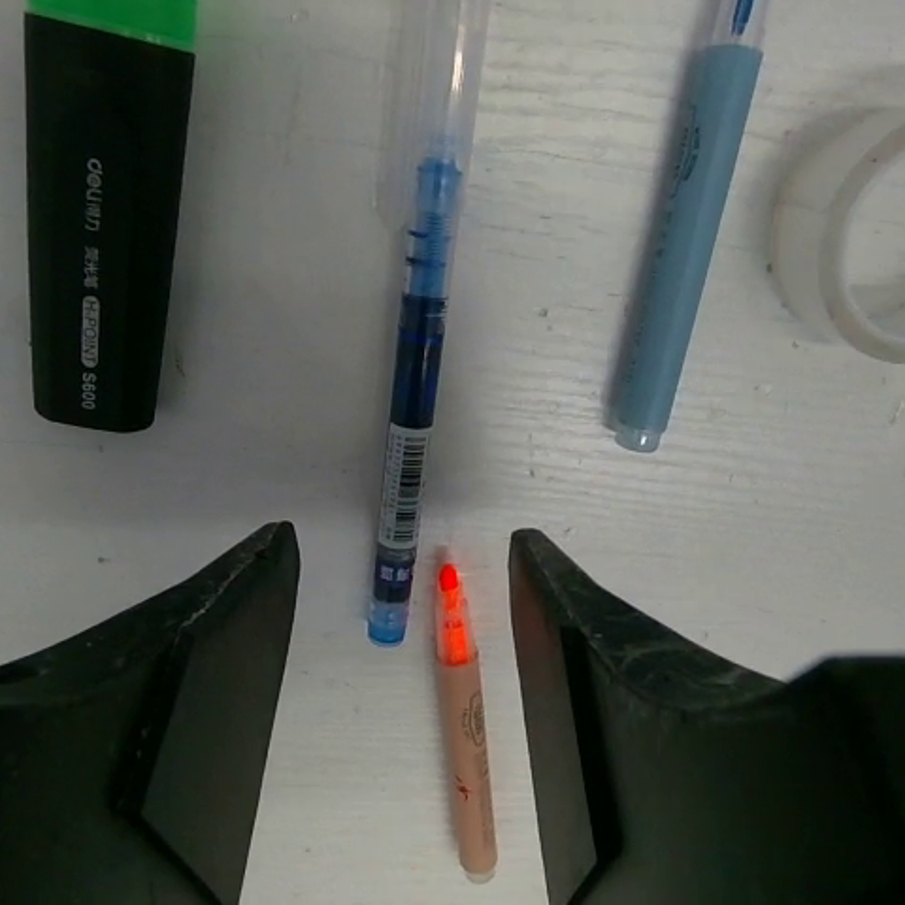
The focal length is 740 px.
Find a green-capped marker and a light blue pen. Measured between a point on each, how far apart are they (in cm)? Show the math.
Green-capped marker: at (108, 61), depth ≈ 12.2 cm
Light blue pen: at (728, 65), depth ≈ 13.7 cm
Difference in the image plane ≈ 10.9 cm
Depth difference = 13.7 - 12.2 = 1.5 cm
Straight-line distance = √(difference in the image plane² + depth difference²) = √(10.9² + 1.5²) = 11.0 cm
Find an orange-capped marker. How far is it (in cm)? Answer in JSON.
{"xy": [460, 683], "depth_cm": 18.7}
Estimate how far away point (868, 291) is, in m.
0.161
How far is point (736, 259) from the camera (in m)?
0.158
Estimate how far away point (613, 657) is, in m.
0.081
